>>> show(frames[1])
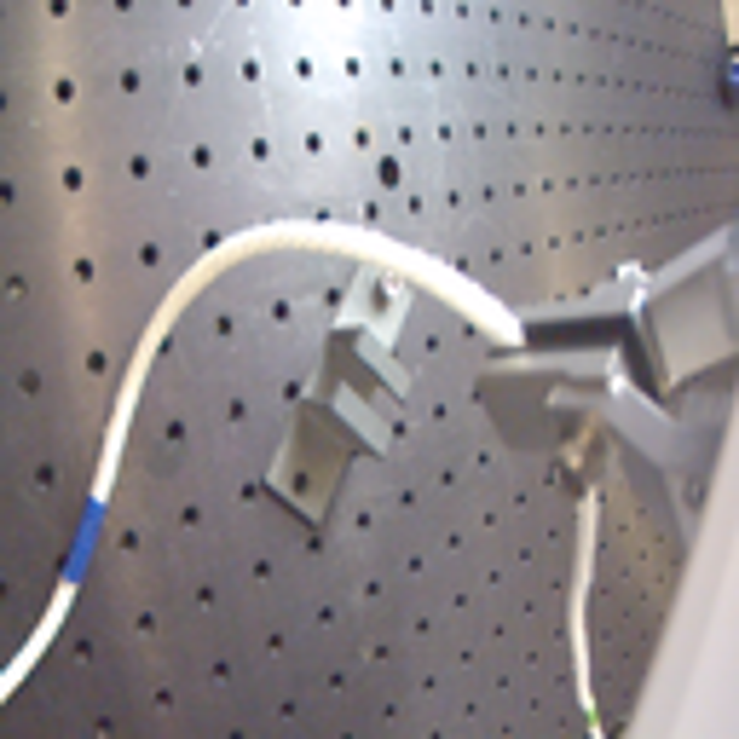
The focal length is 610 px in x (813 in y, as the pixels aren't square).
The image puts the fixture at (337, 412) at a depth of 218 millimeters.
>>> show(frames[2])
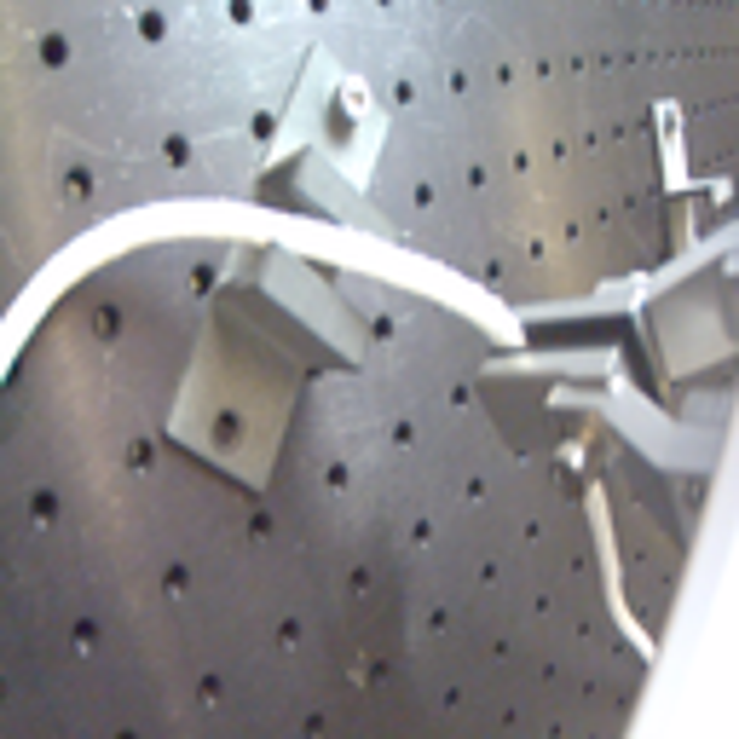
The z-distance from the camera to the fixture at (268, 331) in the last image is 142 millimeters.
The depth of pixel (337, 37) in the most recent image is 160 millimeters.
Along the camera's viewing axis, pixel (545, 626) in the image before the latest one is 332 millimeters out.
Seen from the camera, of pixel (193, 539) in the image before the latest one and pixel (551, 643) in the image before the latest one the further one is pixel (551, 643) in the image before the latest one.
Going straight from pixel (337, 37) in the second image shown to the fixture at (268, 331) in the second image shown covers 68 millimeters.
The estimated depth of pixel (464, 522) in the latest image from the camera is 194 millimeters.
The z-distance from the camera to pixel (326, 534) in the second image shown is 163 millimeters.
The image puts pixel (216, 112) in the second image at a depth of 140 millimeters.
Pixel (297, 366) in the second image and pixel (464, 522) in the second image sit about 74 millimeters from each other.
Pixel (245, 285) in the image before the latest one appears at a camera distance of 225 millimeters.
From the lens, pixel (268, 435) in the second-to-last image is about 232 millimeters away.
